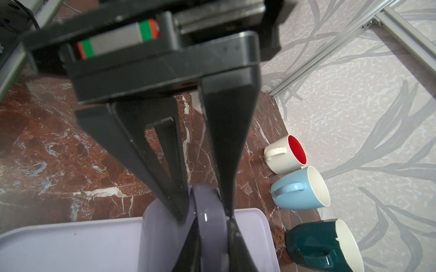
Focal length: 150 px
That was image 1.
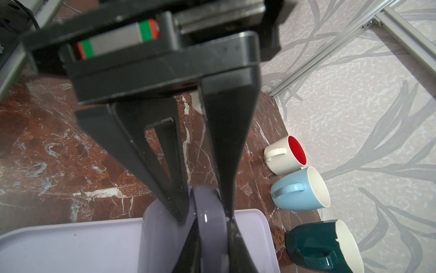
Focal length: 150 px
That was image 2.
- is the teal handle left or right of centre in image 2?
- right
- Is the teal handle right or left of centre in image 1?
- right
